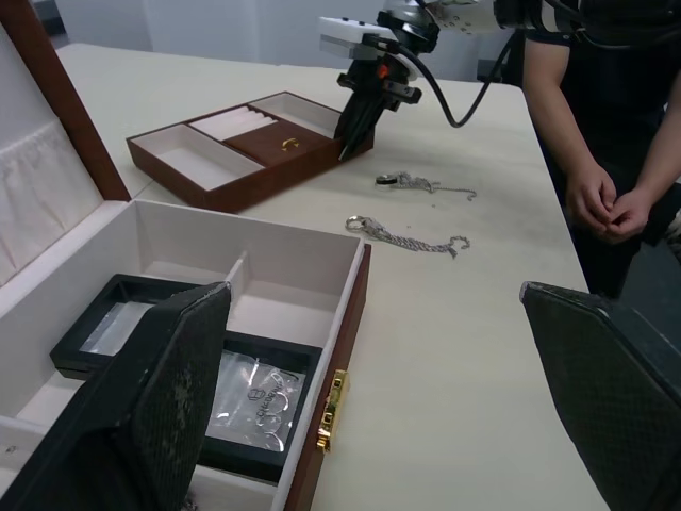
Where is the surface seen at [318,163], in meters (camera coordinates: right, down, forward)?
(-0.023, -0.090, 0.418)

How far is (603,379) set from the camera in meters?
0.07

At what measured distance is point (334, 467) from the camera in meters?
0.21

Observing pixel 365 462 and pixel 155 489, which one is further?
pixel 365 462

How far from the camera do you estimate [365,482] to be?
0.20 m

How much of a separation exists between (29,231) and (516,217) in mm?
368

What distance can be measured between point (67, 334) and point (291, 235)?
13.9cm

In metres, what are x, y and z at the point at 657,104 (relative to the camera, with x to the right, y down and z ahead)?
(0.636, -0.302, 0.840)

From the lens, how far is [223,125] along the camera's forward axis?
45.4 centimetres

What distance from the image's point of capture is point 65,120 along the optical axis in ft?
0.84

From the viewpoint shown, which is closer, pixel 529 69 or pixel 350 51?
pixel 350 51

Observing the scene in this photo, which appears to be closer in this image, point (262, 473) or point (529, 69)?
point (262, 473)

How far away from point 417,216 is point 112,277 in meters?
0.25

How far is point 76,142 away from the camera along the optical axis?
0.866 ft

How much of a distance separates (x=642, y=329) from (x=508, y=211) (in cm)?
34.3

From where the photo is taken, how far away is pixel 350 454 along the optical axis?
0.21 meters

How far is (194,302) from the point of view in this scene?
78 millimetres
